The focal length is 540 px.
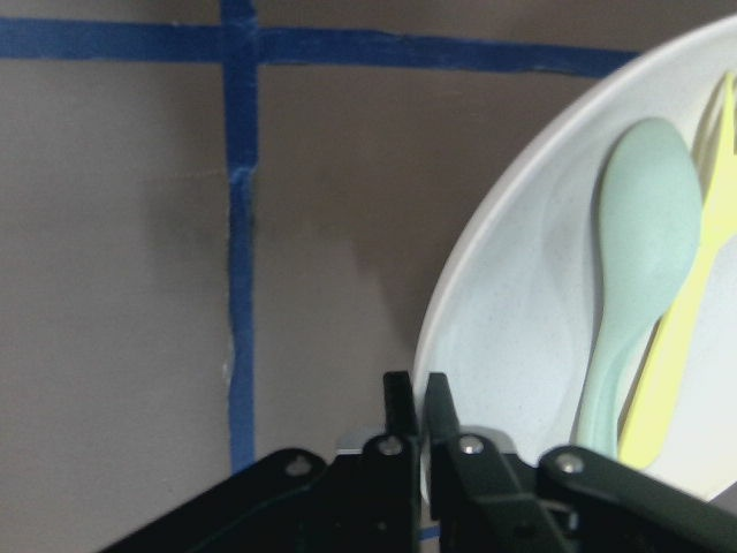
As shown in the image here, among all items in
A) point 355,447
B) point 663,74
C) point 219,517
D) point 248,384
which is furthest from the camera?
point 248,384

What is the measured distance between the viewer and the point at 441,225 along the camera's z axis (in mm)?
208

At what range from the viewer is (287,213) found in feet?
0.61

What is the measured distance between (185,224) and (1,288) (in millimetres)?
59

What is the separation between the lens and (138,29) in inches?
5.88

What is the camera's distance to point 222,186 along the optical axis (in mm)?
175

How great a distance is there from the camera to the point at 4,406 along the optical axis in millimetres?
184

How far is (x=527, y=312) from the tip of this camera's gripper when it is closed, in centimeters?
4.8

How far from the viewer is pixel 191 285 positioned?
0.19 meters

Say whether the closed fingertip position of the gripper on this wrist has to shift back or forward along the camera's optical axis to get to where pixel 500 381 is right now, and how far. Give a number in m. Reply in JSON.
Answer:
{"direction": "forward", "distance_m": 0.025}

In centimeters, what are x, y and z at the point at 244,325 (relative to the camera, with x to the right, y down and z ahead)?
(-4.9, 1.9, 19.9)

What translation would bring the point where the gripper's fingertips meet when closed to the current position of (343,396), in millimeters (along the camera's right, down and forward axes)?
(-26, 13, 70)

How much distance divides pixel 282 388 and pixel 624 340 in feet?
0.42

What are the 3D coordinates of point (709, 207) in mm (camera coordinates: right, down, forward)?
(101, -20, 163)

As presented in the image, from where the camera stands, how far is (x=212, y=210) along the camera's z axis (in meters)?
0.18

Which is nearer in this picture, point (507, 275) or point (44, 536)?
point (507, 275)

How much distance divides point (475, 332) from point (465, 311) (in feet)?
0.04

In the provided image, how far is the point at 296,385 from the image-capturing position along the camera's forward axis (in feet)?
0.72

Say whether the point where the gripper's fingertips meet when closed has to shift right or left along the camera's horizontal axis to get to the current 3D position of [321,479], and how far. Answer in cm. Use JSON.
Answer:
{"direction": "left", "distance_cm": 2.2}

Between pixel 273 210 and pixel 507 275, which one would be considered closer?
pixel 507 275

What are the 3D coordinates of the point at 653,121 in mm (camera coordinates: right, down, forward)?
(77, -43, 149)

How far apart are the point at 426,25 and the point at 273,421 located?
0.16 meters

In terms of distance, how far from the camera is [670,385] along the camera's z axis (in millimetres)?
201

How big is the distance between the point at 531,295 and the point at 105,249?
13.7cm

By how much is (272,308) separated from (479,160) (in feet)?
0.31

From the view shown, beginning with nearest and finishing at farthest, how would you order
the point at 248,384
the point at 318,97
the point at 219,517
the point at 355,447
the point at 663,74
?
1. the point at 219,517
2. the point at 355,447
3. the point at 663,74
4. the point at 318,97
5. the point at 248,384

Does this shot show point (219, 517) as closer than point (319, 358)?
Yes
